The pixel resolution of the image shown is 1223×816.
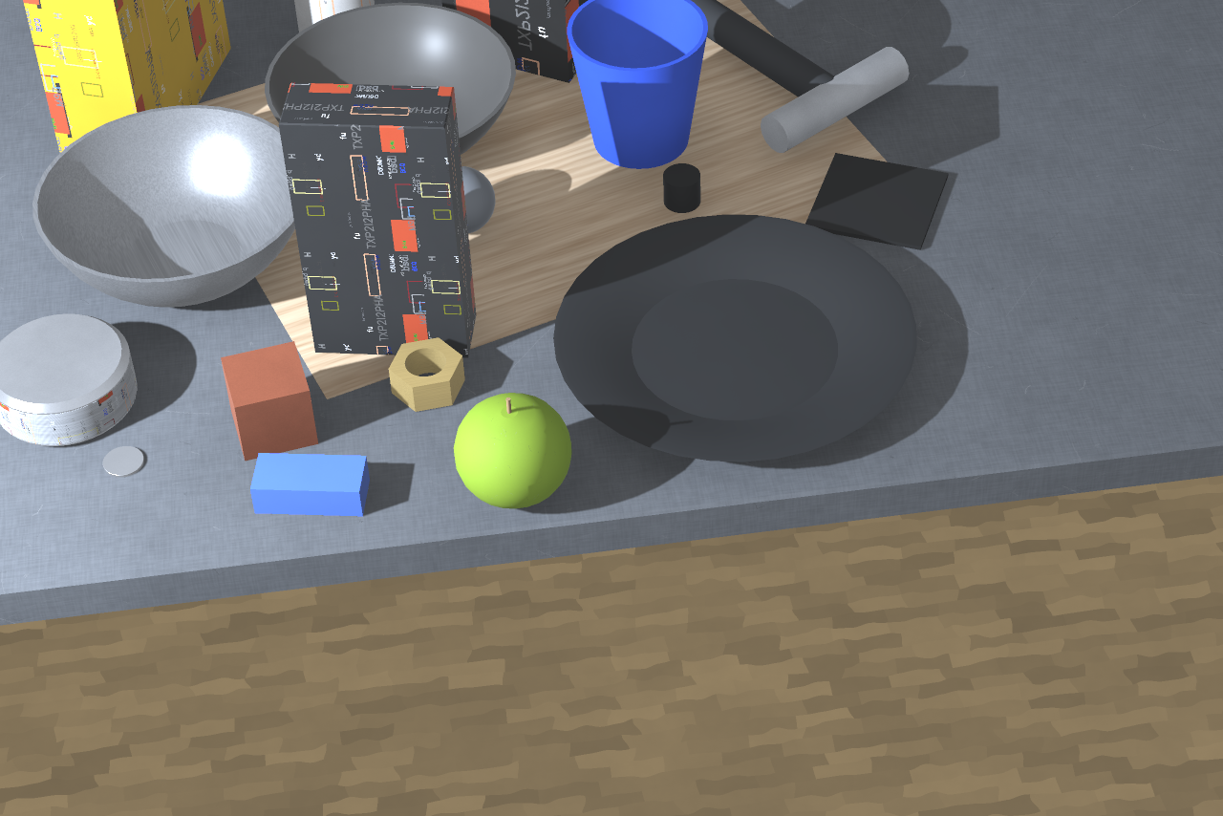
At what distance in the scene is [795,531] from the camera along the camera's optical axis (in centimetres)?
244.4

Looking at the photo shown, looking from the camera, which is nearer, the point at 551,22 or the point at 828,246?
the point at 828,246

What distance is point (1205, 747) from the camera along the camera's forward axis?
224.2 centimetres

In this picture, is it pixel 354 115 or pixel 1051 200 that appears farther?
pixel 1051 200

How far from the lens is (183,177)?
5.343ft

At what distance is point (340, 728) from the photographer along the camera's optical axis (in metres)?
2.292

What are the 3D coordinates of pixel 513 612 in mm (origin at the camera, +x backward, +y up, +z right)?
(-2384, -192, -92)

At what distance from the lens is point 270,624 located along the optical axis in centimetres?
238.3

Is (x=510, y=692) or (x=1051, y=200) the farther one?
(x=510, y=692)

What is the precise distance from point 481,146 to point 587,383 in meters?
0.254

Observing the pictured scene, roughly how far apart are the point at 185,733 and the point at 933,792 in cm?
67.5

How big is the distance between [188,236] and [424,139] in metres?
0.263

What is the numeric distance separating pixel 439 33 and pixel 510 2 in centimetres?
5.4

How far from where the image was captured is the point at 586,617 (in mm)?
2375

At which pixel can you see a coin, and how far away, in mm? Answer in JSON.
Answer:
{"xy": [123, 461], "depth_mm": 1471}

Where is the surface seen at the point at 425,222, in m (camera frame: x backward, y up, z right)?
(-1.451, 0.107, -0.107)

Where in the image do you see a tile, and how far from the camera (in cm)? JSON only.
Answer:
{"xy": [877, 201], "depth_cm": 161.2}

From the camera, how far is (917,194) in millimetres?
1615

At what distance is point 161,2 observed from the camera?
1628 mm
